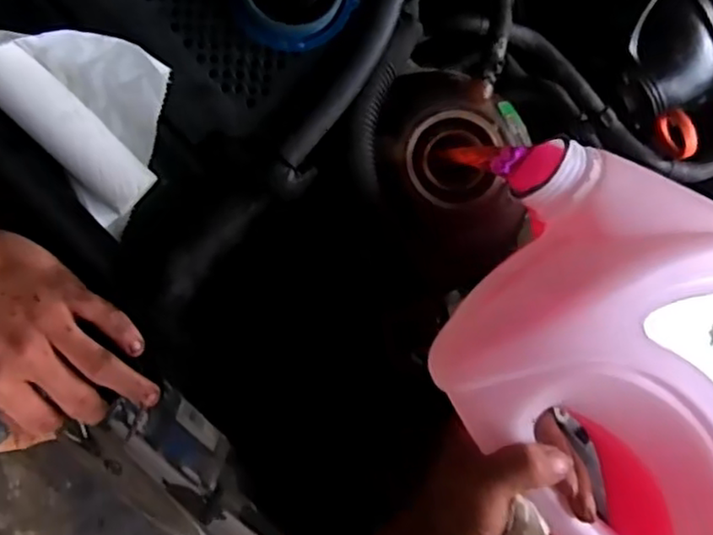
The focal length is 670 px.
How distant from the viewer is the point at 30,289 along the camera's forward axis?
352 millimetres

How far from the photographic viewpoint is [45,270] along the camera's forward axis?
359 mm

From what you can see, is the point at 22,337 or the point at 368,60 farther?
the point at 368,60

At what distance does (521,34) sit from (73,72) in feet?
1.118

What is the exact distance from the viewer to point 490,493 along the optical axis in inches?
14.68

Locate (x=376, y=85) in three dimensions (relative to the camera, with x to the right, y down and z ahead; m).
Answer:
(0.012, -0.121, 0.433)

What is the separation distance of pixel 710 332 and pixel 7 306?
37.5 centimetres

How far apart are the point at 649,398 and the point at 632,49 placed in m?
0.310

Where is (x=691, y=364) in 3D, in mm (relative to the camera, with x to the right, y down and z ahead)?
(170, 48, 376)

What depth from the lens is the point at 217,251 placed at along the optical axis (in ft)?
1.388

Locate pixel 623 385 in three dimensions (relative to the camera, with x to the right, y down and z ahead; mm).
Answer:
(137, 59, 379)

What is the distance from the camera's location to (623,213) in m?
0.392

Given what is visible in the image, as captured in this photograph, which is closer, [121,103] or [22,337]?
[22,337]

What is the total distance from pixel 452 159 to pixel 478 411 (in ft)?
0.579

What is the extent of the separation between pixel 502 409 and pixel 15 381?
0.863ft

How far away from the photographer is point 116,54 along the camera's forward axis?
0.393 meters

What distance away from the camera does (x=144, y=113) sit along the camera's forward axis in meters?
0.419

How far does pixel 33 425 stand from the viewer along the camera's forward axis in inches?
14.22

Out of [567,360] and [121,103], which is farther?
[121,103]

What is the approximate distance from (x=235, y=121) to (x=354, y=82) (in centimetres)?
7.9

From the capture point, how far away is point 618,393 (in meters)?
0.381
